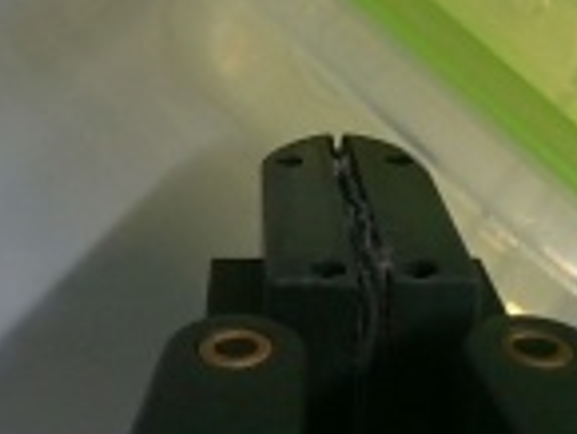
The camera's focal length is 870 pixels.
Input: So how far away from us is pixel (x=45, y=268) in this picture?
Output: Along the camera's viewing axis, pixel (x=45, y=268) is 0.112 m out.
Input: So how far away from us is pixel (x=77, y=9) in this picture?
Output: Along the camera's viewing axis, pixel (x=77, y=9) is 0.128 m out.
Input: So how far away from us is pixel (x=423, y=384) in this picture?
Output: Along the camera's viewing axis, pixel (x=423, y=384) is 0.079 m out.
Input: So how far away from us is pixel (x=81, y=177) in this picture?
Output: Along the camera's viewing axis, pixel (x=81, y=177) is 0.118 m out.
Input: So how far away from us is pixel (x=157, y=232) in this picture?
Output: Along the camera's viewing axis, pixel (x=157, y=232) is 0.119 m out.
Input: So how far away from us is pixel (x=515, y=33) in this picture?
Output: Along the camera's viewing axis, pixel (x=515, y=33) is 0.150 m out.
